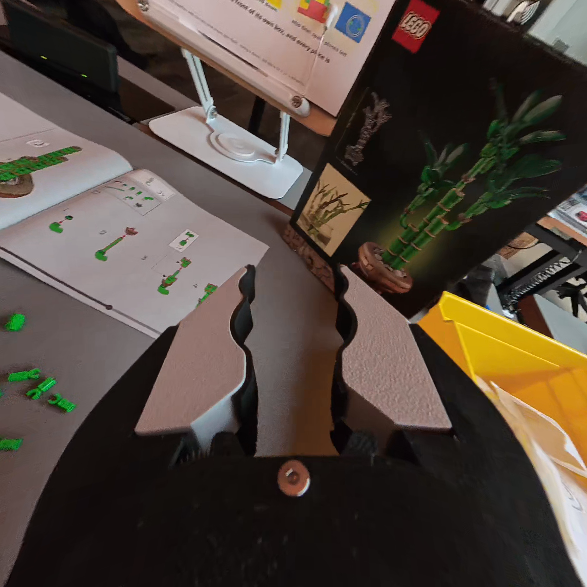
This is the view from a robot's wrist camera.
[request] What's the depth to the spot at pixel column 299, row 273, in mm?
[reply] 344 millimetres.
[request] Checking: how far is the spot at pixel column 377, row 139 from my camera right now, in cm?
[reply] 24.5 centimetres.
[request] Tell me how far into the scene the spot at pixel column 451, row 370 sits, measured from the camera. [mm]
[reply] 76 millimetres.
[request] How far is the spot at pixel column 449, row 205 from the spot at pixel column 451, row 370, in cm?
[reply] 20.5 centimetres.
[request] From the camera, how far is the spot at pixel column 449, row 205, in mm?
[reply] 231 millimetres.
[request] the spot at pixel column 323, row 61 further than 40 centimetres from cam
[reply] No.
